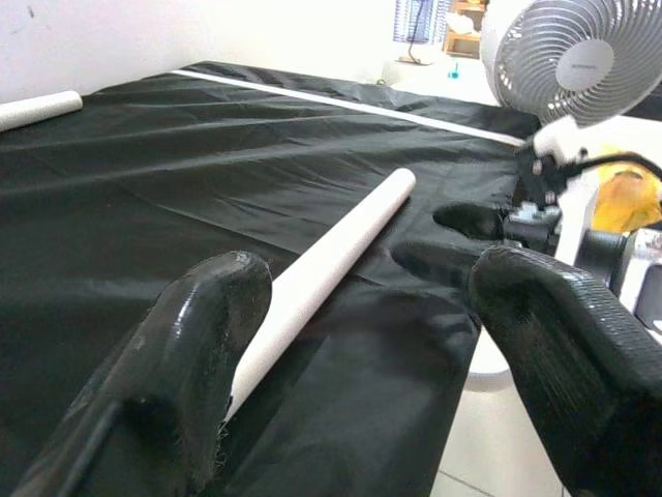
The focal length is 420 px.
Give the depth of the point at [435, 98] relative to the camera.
0.752 meters.

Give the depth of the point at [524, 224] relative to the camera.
0.257 meters.

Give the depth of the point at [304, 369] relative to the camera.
0.254 meters.

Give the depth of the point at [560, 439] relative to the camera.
0.069 meters.

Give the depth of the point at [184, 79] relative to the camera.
0.857 meters.

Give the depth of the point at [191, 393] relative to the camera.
0.063 meters.

